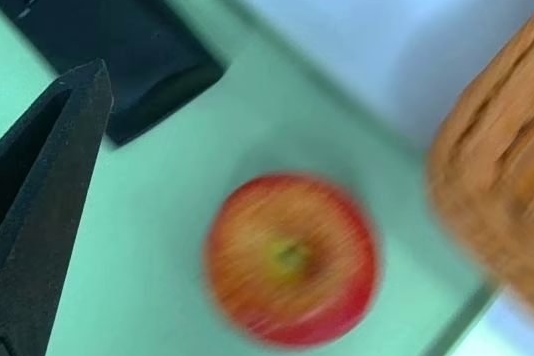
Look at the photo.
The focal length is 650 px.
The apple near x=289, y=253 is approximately seven centimetres in width.
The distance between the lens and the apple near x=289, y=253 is twenty-six centimetres.
